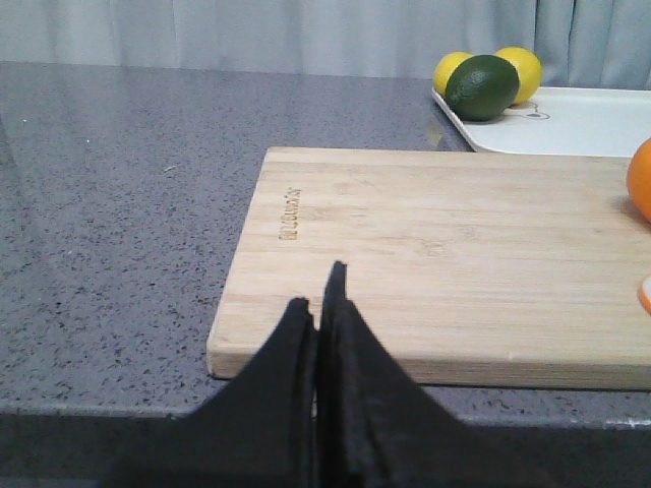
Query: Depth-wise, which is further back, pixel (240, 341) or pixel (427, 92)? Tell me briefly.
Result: The farther one is pixel (427, 92).
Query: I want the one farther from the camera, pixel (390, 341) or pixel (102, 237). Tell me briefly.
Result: Pixel (102, 237) is the more distant one.
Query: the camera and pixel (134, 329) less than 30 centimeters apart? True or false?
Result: true
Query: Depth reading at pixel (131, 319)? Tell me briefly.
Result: 23.3 centimeters or so.
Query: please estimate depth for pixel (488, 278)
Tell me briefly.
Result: The depth is 24.5 centimeters.
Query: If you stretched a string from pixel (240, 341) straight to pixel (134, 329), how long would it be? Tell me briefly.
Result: Roughly 5.9 centimeters in a straight line.
